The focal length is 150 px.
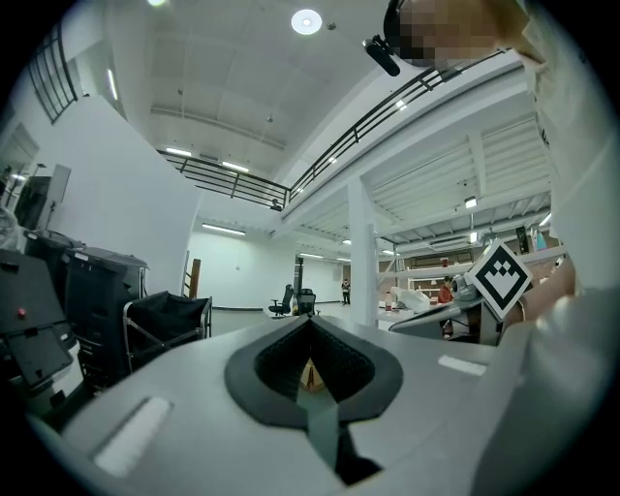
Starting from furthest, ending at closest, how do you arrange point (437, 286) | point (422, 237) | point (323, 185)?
point (437, 286)
point (323, 185)
point (422, 237)

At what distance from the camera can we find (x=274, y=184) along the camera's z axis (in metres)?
3.941

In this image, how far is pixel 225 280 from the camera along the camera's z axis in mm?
3823

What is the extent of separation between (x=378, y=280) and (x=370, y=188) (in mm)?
1205

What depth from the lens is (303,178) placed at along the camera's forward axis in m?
3.631

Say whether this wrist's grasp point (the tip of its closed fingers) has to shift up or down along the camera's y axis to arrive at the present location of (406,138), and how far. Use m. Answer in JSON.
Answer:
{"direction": "up", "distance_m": 1.266}

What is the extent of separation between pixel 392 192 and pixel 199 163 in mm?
4498

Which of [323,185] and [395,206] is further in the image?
[395,206]

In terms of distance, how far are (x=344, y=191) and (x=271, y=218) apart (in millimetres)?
2208

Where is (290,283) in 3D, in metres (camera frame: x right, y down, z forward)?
(-0.677, 1.319, 4.936)

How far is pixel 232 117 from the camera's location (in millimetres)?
3621

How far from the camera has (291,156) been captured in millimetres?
4485

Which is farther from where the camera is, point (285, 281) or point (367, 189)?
point (285, 281)

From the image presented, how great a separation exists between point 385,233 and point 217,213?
11.027ft

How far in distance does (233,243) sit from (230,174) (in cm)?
198.5

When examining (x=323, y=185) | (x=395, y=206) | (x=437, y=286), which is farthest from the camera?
(x=437, y=286)

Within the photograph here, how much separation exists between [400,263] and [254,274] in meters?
3.958

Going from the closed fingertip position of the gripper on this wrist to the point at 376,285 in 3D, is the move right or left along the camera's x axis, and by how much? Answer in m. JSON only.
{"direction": "right", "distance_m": 0.692}

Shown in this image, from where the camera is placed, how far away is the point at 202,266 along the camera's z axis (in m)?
3.539

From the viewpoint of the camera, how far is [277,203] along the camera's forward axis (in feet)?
13.179

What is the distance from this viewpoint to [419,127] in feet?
3.621

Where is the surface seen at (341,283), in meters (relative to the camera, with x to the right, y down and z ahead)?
(1.420, 1.710, 6.353)

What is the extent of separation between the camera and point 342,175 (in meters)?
2.015

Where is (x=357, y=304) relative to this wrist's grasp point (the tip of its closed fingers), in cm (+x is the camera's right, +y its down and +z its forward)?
(49.5, 56.8, 131.5)

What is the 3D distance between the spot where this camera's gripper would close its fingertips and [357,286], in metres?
1.500

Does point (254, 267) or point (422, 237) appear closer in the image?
point (422, 237)

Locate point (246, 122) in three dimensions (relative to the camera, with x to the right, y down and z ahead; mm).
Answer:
(-2142, -4173, 3872)
